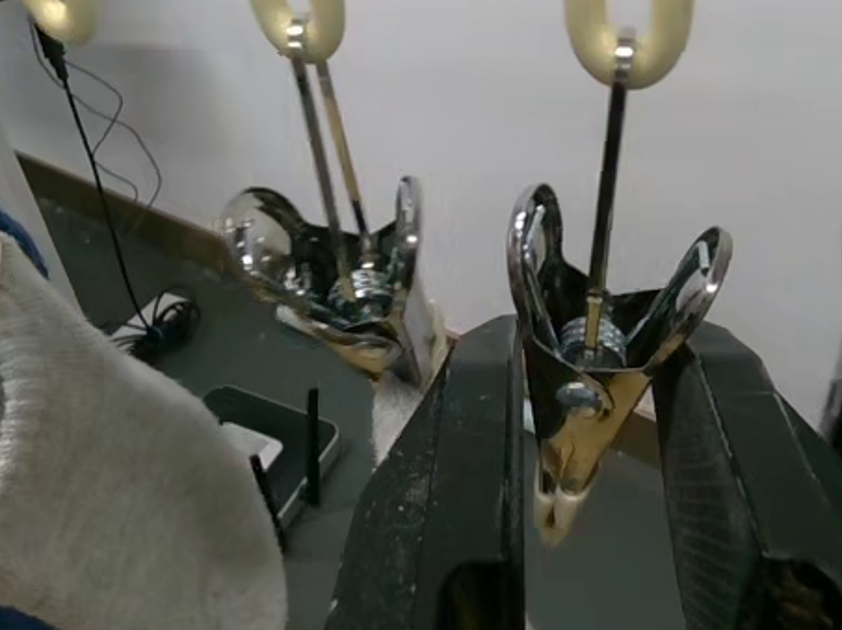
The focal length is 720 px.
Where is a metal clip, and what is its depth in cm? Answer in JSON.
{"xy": [597, 344], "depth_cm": 9.4}
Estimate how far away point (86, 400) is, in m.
0.204
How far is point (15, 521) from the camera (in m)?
0.183
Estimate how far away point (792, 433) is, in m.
0.072
